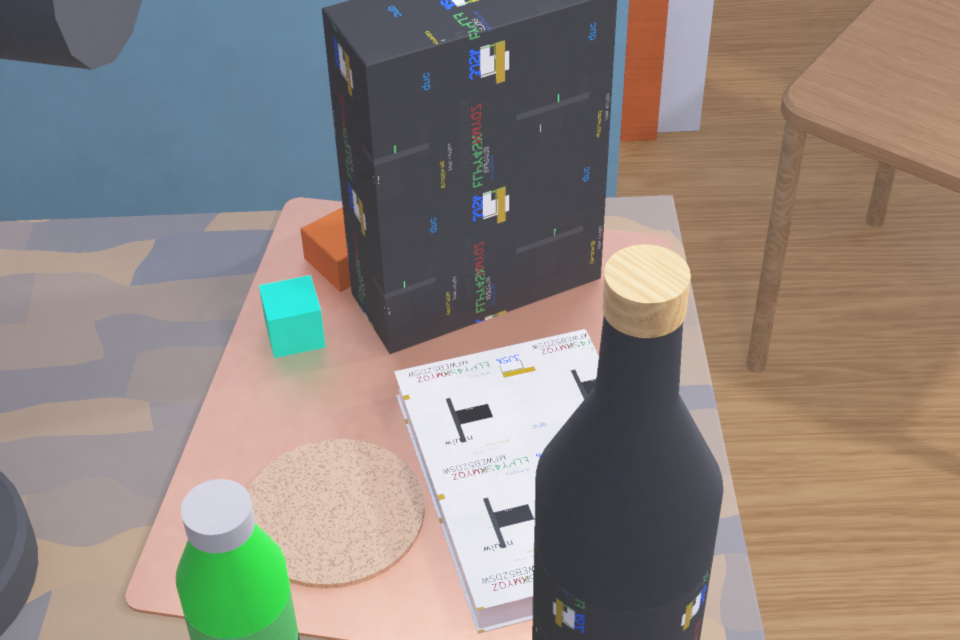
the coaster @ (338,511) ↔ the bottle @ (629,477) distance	29.6 cm
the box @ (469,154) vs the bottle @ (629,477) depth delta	27.1 cm
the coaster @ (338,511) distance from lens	81.9 cm
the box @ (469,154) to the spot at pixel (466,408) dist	14.4 cm
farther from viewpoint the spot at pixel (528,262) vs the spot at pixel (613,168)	The spot at pixel (613,168)
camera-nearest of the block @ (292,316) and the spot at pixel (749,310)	The block @ (292,316)
